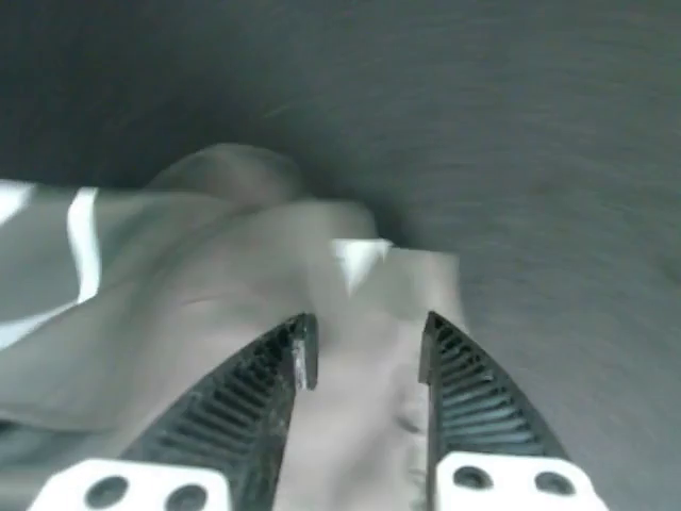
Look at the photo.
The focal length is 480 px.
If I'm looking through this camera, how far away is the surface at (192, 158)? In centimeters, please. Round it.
About 15 cm.
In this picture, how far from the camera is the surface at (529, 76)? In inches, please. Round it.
6 in or so.
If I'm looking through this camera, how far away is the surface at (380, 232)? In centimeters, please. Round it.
16 cm from the camera.
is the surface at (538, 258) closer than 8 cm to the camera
nope
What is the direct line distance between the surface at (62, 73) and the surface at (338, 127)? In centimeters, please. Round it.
Roughly 9 cm in a straight line.
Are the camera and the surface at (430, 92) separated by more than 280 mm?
nope
